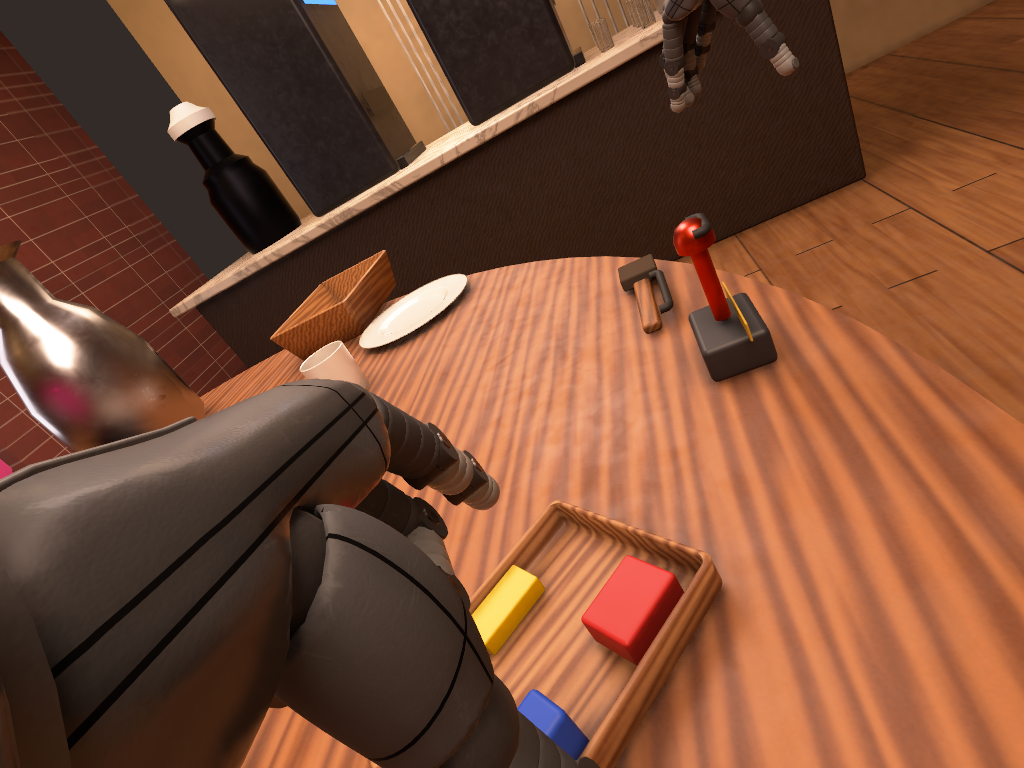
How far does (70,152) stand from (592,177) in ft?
12.789

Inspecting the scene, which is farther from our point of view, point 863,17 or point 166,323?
point 166,323

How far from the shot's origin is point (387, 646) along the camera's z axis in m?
0.072

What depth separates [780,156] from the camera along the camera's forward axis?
2331mm

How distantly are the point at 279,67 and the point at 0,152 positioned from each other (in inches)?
96.82

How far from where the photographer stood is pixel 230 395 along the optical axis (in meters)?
1.426

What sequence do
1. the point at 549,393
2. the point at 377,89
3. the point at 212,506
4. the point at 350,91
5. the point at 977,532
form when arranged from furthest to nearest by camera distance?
the point at 377,89 → the point at 350,91 → the point at 549,393 → the point at 977,532 → the point at 212,506

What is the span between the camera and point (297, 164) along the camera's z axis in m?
2.723

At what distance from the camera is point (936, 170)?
6.994 ft

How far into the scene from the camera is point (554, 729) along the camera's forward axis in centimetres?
28.8

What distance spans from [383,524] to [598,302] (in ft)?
2.433

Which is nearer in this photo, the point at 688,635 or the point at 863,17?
the point at 688,635

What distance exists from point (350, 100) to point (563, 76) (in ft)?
3.112

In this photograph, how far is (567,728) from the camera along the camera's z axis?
0.293 meters

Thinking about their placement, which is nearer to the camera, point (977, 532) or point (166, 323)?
point (977, 532)

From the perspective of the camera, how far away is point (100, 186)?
13.672ft

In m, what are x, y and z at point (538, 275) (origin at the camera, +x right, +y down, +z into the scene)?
(0.047, -0.192, 1.011)

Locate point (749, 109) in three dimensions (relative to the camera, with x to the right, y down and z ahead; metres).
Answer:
(0.935, -1.081, 2.249)

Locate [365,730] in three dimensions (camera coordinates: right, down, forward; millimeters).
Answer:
(-19, 44, 73)

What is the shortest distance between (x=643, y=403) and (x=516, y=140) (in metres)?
2.105

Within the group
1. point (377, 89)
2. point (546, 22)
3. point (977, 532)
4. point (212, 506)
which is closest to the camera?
point (212, 506)

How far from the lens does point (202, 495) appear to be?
0.206ft

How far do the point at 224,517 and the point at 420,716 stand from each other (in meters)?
0.037
